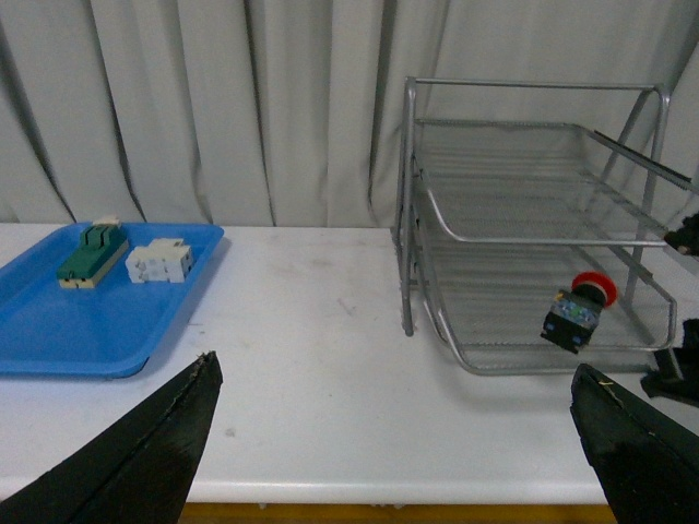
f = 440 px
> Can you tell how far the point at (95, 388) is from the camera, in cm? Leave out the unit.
43.6
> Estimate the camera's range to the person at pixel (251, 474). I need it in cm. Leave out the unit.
no person visible
